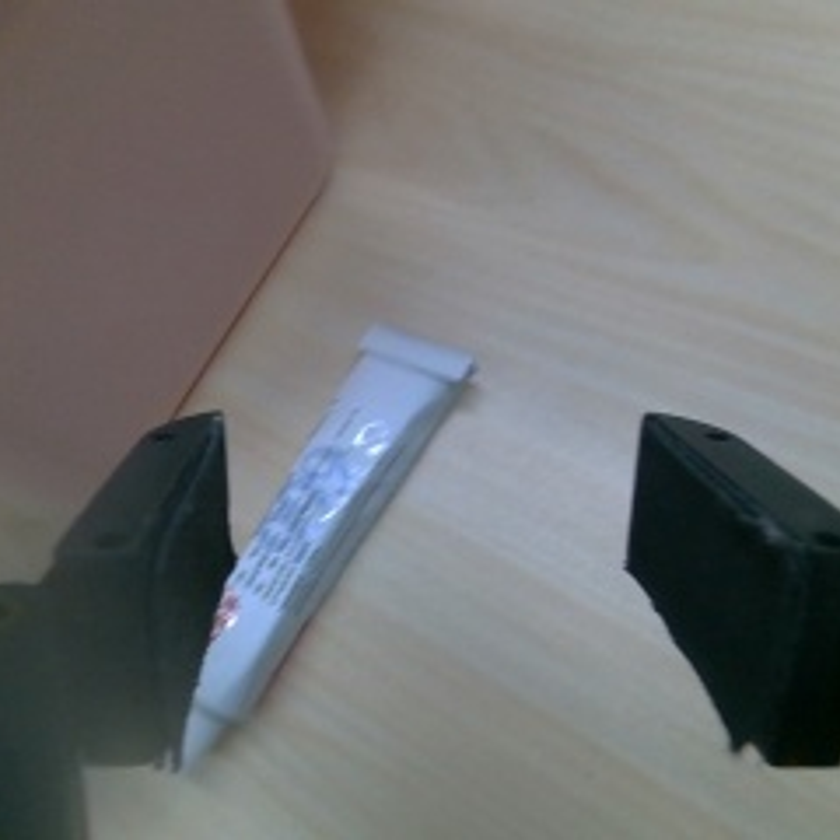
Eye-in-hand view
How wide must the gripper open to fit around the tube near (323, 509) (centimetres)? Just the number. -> 2.4
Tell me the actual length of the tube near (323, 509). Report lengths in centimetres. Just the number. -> 13.1
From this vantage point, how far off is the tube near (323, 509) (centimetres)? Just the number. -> 20.0
